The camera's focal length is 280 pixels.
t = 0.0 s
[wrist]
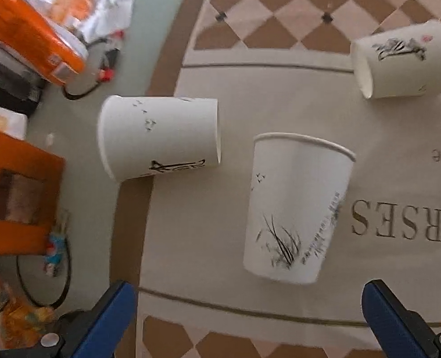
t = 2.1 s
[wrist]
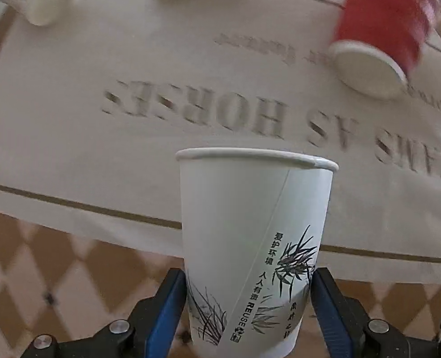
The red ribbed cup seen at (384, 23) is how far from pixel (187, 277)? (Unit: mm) approx. 196 mm
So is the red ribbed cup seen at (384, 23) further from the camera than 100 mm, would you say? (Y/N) Y
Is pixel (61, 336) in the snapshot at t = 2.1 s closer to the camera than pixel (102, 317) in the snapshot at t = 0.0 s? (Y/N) N
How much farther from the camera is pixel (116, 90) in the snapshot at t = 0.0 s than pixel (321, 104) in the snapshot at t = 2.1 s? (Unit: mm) 100 mm
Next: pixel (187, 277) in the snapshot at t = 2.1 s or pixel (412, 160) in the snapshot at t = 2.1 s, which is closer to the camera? pixel (187, 277) in the snapshot at t = 2.1 s
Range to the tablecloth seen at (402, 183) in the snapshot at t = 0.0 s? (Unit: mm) approx. 197 mm
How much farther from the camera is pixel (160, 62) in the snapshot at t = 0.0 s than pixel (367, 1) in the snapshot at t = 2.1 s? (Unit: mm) 143 mm
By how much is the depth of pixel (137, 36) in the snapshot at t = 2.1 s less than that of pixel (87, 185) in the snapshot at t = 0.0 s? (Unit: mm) 68 mm
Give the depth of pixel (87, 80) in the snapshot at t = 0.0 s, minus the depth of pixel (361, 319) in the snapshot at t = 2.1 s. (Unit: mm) 250 mm
